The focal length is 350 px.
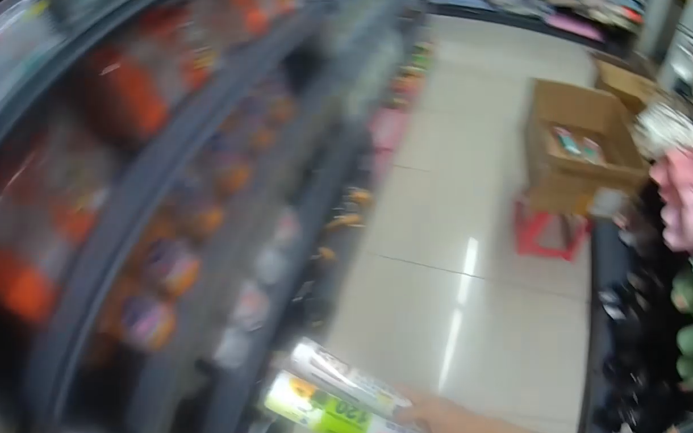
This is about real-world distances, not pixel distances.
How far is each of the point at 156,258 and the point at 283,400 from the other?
16.74 inches

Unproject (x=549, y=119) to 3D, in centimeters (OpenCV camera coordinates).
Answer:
(84.2, -43.7, 126.6)

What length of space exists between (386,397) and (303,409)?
12.3 cm

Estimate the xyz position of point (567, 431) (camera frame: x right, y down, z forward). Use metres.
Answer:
(0.879, 0.856, 1.001)

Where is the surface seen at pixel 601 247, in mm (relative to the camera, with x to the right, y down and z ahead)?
(1225, 122, 1364)

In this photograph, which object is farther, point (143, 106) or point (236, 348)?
point (236, 348)

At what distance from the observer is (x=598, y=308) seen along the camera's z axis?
3.857 feet

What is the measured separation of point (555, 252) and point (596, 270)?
22.9cm

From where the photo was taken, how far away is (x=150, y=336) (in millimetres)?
603

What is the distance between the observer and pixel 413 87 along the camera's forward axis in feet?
6.69

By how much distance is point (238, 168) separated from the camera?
0.83 meters

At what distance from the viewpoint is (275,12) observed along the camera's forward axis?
2.440 ft

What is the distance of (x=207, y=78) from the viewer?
2.170 feet

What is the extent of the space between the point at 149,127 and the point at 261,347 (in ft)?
2.45

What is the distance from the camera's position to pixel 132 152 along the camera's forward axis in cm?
51.5

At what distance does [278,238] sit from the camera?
1.07 metres

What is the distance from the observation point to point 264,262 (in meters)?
1.00

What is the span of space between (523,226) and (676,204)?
79.8 centimetres

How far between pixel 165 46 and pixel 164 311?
52.6 cm
